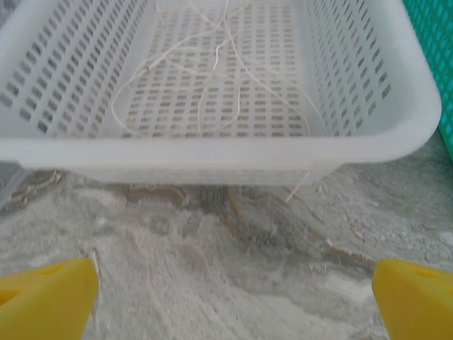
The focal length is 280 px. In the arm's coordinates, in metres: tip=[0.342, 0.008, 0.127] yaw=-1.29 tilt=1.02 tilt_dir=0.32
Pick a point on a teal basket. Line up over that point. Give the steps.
Teal basket: pixel (432, 15)
Where the gripper would land: (245, 310)
Offset right in the picture ~ 0.159 m
Offset up in the picture ~ 0.205 m
Picture right, in the arm's axes = (cos(yaw), sin(yaw)) = (cos(-1.29), sin(-1.29)) = (0.277, -0.961)
Picture up, in the arm's axes = (-sin(yaw), cos(yaw)) = (0.961, 0.277)
Move = offset right * picture right + offset up * picture up = 0.159 * (0.277, -0.961) + 0.205 * (0.961, 0.277) = (0.241, -0.096) m
Goal = tip + move = (0.342, 0.008) + (0.241, -0.096) = (0.583, -0.088) m
Length of the move = sqrt(0.241**2 + (-0.096)**2) = 0.259 m
Lined up before moving (within 0.02 m)? 0.259 >= 0.02, so no
